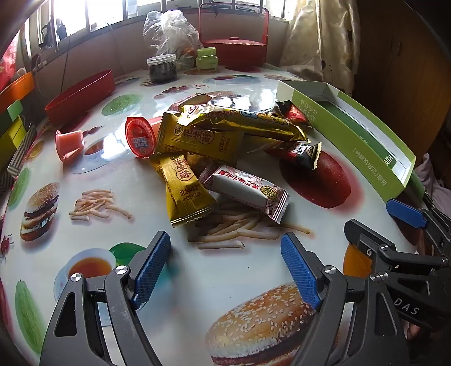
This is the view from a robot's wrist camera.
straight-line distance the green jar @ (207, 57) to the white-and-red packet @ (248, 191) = 398 mm
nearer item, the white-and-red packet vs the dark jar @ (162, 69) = the white-and-red packet
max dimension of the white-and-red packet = 62 mm
